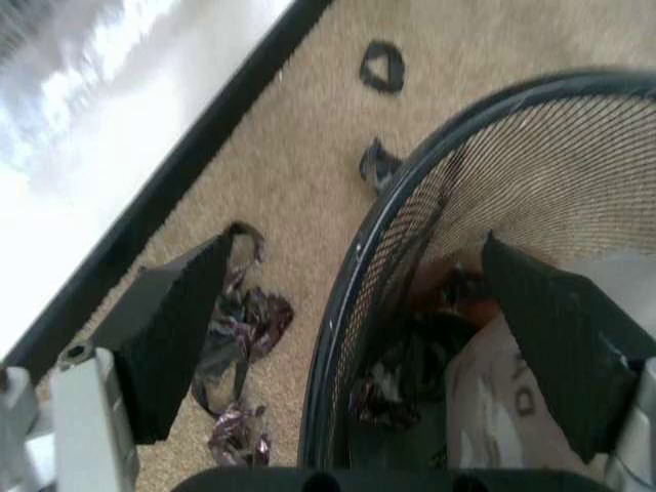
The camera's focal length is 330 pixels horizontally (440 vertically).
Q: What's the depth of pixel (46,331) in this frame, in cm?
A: That's 33.6 cm.
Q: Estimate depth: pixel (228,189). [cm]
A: Close to 41.5 cm.
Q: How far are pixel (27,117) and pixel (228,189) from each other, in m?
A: Straight line: 0.230 m.
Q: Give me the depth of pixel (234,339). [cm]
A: The depth is 36.2 cm.
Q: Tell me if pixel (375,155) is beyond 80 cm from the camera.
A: no
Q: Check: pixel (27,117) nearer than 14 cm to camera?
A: no
